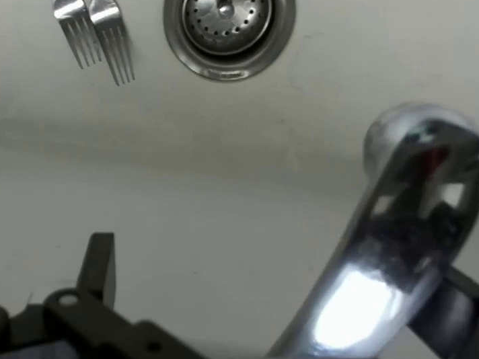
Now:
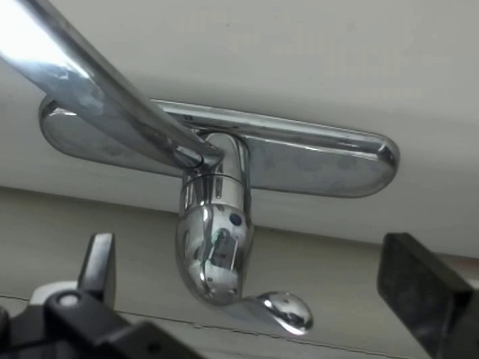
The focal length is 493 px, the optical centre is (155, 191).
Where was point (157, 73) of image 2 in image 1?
hidden
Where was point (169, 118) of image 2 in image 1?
out of view
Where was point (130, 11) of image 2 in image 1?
hidden
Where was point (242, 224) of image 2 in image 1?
out of view
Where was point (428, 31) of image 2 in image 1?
hidden
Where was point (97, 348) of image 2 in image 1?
on the gripper
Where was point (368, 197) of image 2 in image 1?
out of view
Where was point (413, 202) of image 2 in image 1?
out of view
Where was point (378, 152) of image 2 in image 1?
out of view
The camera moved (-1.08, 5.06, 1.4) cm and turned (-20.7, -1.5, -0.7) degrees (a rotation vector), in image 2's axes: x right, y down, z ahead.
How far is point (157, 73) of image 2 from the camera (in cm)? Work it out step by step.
Same point in image 1: hidden, so can't triangulate
Depth by eye ≈ 33.3 cm
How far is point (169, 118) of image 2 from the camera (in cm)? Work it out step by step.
Same point in image 1: out of view, so can't triangulate
Depth by eye ≈ 24.1 cm
